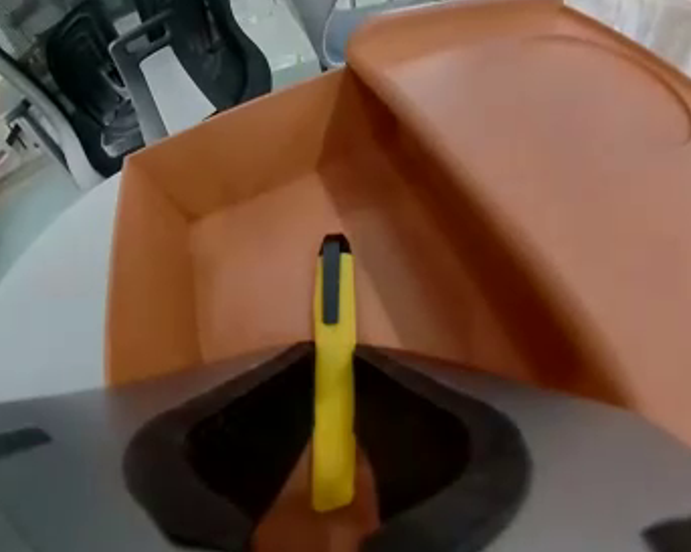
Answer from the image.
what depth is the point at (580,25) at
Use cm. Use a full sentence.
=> The distance between the lens and the point at (580,25) is 10.4 centimeters.
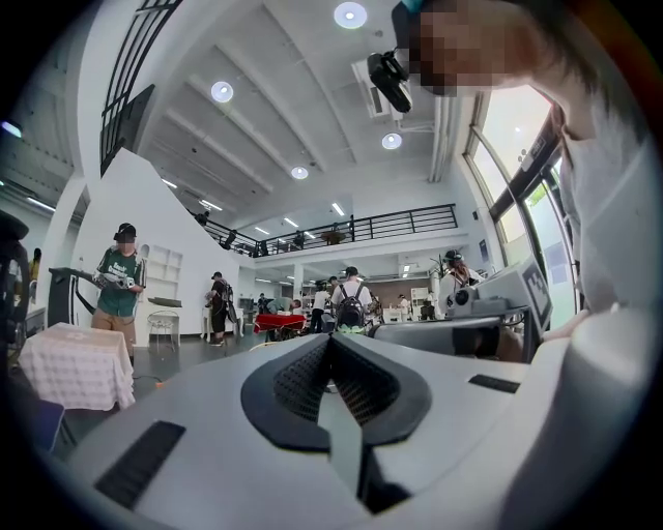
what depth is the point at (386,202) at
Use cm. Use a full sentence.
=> The distance between the lens and the point at (386,202) is 499.6 centimeters.
